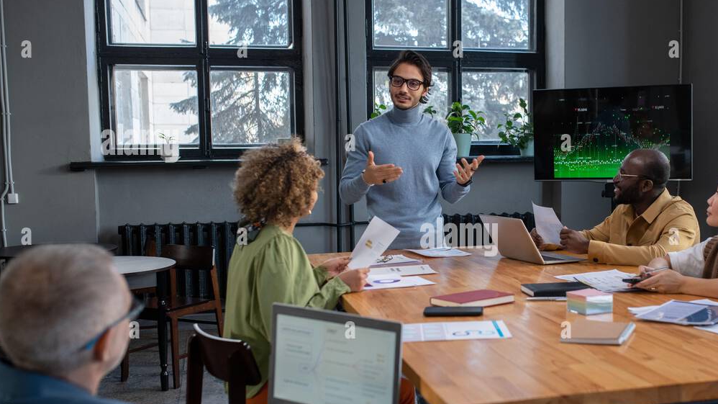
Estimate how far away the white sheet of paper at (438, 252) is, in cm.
389.6
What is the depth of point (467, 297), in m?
2.67
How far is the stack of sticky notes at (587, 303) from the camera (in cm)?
250.4
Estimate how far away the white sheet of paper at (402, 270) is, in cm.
337.2
